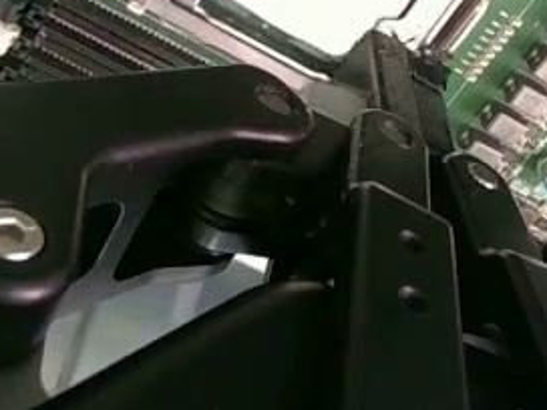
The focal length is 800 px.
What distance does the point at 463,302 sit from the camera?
10.5 cm

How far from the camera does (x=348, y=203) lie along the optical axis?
0.099 meters

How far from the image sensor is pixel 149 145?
0.305 ft

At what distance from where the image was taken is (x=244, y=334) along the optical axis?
0.081 metres

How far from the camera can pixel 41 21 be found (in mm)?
200

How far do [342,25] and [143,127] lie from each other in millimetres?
113

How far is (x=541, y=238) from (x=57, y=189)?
0.194 m

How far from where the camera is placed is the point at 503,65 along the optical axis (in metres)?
0.208

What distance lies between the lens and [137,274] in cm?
10.6

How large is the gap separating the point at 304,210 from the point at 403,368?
0.043m

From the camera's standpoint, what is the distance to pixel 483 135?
218mm

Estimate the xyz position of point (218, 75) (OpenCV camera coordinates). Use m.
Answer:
(-0.007, -0.018, 0.109)

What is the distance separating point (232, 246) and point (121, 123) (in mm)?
27

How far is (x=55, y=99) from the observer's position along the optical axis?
91 mm

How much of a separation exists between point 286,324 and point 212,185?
29mm

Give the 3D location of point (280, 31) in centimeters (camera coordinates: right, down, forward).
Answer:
(0.2, -4.5, 20.2)

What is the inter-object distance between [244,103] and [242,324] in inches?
1.41

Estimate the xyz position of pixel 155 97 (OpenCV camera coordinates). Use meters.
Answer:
(-0.015, -0.014, 0.100)
